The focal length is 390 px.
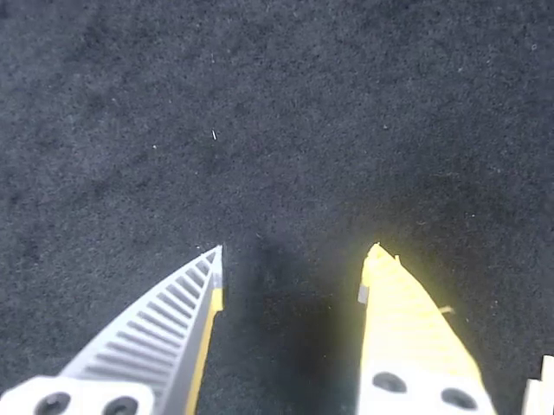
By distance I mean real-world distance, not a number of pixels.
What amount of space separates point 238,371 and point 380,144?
10.2 cm

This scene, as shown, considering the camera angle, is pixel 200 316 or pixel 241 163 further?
pixel 241 163

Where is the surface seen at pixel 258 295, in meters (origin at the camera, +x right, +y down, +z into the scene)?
(-0.003, 0.035, 0.150)

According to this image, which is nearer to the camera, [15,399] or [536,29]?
[15,399]

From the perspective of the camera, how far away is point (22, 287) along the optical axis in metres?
0.141

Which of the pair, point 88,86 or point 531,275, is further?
point 531,275

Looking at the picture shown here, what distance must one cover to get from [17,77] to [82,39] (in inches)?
1.02

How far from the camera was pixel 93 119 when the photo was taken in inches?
5.49

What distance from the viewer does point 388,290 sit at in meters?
0.106

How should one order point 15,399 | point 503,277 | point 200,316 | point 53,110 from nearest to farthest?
1. point 15,399
2. point 200,316
3. point 53,110
4. point 503,277

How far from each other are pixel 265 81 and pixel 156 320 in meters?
0.092

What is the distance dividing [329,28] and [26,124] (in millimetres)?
113

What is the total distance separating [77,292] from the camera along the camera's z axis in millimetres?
143

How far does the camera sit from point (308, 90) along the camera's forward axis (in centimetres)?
14.6

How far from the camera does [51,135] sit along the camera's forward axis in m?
0.139

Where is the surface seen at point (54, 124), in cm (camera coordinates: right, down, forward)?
(-7.4, -2.7, 13.8)

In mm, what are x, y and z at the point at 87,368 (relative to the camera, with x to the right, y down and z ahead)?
(-36, 34, 80)

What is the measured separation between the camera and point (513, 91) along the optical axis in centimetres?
15.5

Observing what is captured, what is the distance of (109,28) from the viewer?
13.7cm

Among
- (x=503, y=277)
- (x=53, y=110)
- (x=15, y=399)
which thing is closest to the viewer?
(x=15, y=399)

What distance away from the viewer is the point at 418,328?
3.59 inches

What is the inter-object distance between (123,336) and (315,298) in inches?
3.22

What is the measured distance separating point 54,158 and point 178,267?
5.8 cm
